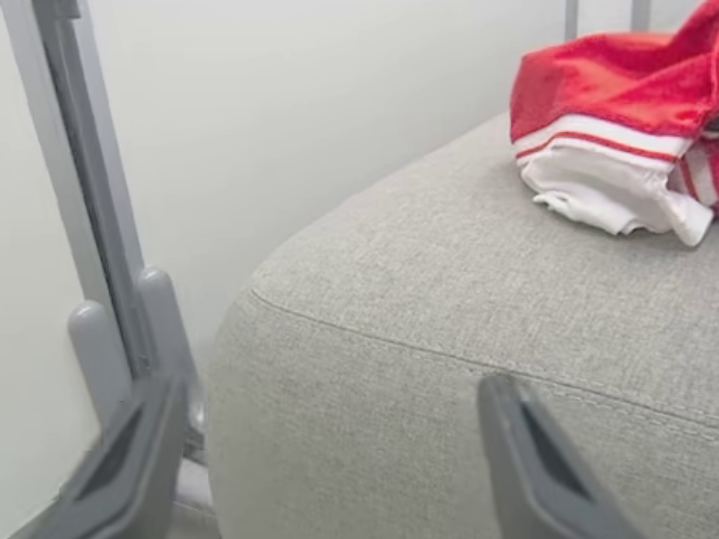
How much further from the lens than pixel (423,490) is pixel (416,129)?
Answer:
0.746 metres
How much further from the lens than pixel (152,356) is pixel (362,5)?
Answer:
0.198 metres
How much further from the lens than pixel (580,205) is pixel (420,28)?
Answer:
0.663 metres
